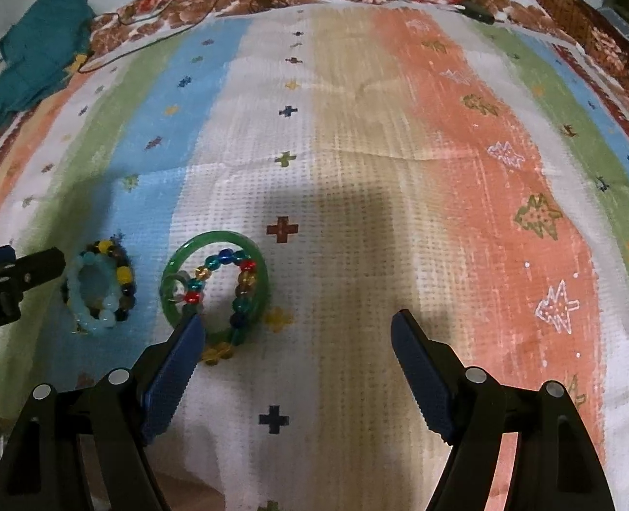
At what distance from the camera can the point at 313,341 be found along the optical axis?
0.157 meters

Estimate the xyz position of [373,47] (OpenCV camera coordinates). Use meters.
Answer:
(0.076, -0.257, 0.302)

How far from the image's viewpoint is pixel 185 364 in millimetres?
88

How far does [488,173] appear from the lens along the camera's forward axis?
0.648ft

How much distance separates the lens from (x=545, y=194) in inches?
7.40

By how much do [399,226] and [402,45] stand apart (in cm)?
28.2

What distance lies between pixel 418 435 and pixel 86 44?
961mm

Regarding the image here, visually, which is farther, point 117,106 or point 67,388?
point 117,106

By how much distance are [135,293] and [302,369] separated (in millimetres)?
126

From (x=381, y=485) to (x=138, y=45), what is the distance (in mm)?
722

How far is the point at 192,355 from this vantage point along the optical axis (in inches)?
3.72

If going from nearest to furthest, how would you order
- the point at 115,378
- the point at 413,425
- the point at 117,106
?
the point at 115,378 → the point at 413,425 → the point at 117,106

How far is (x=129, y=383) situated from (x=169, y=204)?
174 mm

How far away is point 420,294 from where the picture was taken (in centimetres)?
16.4

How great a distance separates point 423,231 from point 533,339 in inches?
4.05

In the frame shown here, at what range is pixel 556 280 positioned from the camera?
0.159 m

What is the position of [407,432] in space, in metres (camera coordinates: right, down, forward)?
(0.048, 0.092, 0.130)

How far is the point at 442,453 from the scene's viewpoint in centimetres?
12.2

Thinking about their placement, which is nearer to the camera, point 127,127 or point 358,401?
point 358,401

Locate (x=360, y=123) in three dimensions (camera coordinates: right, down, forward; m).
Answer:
(0.039, -0.108, 0.229)

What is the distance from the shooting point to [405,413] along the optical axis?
0.135 meters

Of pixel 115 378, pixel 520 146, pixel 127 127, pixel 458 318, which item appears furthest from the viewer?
pixel 127 127

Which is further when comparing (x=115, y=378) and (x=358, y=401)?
(x=358, y=401)
